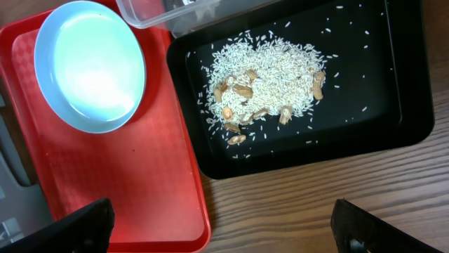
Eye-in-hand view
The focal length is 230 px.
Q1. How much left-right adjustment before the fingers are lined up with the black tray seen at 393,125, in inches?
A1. To line the gripper up with the black tray seen at 393,125, it needs to move 8.3 in to the right.

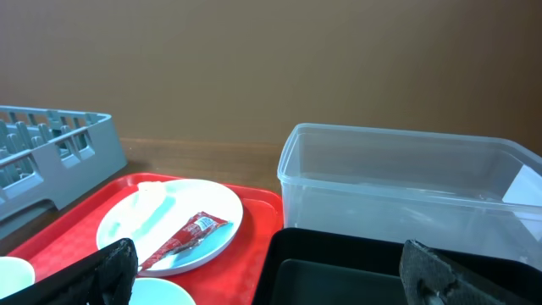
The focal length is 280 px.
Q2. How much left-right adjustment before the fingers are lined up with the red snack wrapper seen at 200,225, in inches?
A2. To line the gripper up with the red snack wrapper seen at 200,225, it needs to move 3.5 in to the left.

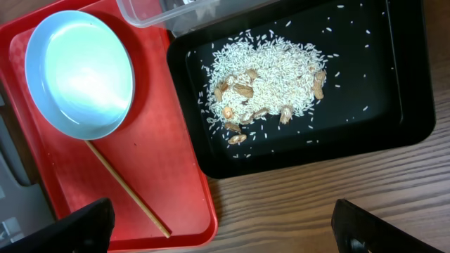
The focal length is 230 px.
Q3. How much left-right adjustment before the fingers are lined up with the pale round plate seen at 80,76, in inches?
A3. To line the gripper up with the pale round plate seen at 80,76, it needs to move 8.7 in to the left.

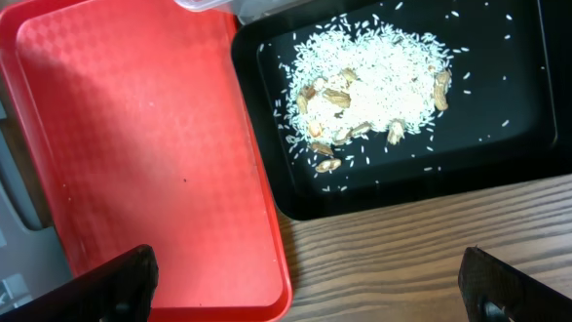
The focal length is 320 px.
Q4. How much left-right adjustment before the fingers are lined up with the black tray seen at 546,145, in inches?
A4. To line the gripper up with the black tray seen at 546,145, it needs to move 8.3 in to the right.

